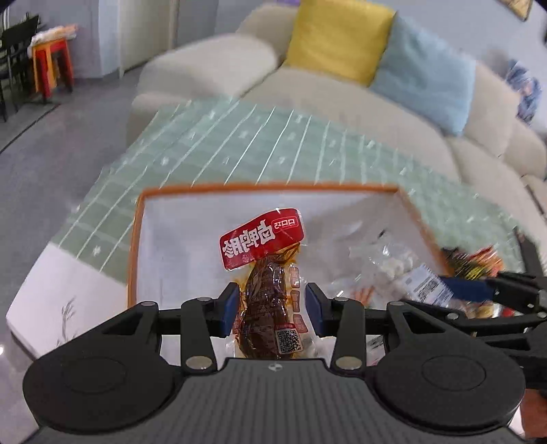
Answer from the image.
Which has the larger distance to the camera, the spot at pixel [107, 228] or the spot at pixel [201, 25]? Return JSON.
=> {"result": "spot at pixel [201, 25]"}
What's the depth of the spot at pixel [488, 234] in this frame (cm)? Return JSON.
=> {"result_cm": 47.5}
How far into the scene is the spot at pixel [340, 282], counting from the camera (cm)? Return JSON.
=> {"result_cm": 31.9}
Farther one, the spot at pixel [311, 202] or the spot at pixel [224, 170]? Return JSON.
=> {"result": "spot at pixel [224, 170]"}
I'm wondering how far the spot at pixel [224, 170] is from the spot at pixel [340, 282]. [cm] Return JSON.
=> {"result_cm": 25.7}
